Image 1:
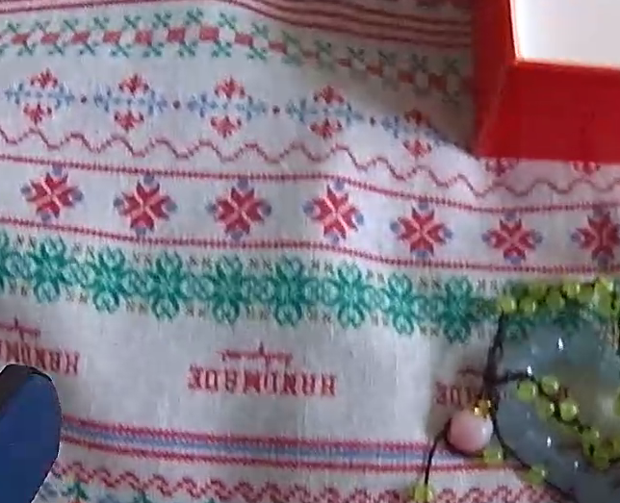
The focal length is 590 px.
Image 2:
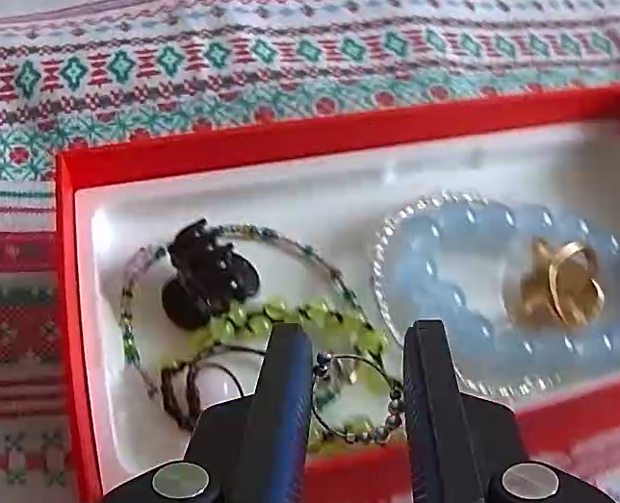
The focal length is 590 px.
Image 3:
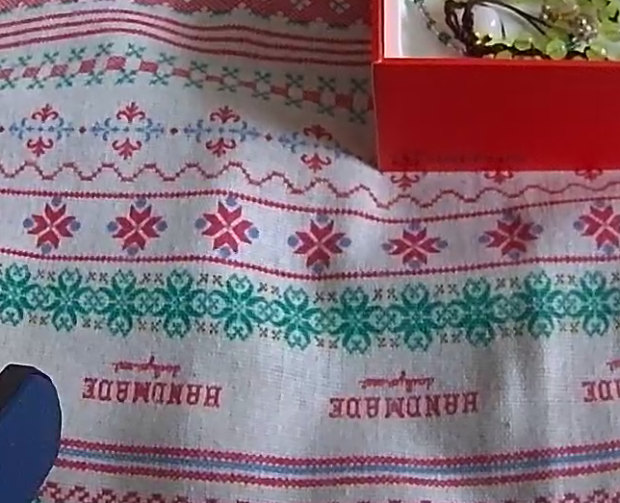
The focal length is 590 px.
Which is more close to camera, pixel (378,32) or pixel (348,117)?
Pixel (378,32) is in front.
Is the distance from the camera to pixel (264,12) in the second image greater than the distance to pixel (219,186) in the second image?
Yes.
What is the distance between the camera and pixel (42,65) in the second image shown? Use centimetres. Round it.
24 cm from the camera.
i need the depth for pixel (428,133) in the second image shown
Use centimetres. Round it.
Its depth is about 20 cm.
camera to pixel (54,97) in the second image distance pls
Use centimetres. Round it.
I'd say 24 cm.
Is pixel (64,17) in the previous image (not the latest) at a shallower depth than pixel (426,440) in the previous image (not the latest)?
No.
